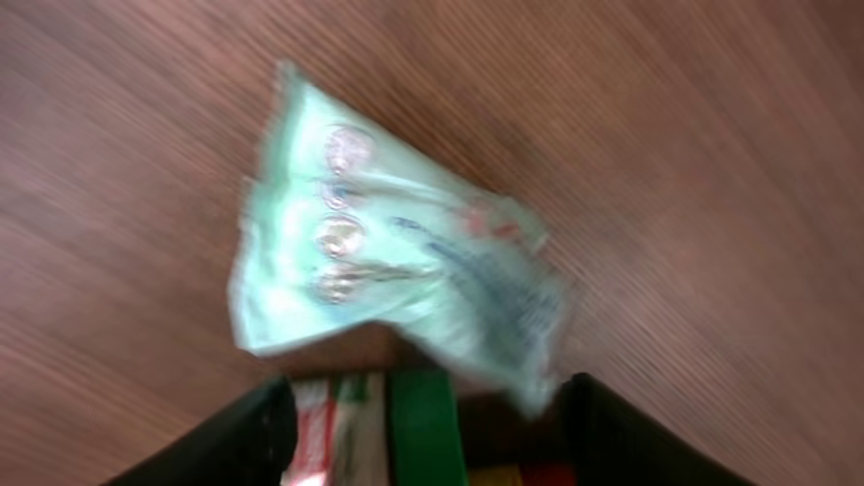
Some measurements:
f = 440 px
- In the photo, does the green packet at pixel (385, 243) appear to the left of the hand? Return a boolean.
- true
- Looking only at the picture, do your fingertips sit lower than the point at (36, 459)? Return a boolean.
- false
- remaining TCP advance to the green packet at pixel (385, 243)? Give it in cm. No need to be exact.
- approximately 8 cm
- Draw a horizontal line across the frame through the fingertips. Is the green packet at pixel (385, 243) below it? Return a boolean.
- false
